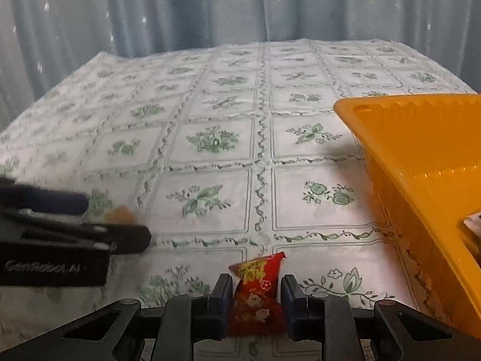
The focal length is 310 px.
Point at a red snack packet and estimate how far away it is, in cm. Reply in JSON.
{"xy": [258, 294], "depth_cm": 13.2}
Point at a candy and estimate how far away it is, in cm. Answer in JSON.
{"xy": [120, 215], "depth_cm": 22.0}
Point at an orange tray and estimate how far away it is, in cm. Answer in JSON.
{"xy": [422, 105], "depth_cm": 20.9}
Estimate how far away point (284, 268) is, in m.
0.184
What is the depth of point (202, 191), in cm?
24.6
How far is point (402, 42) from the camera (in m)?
0.622
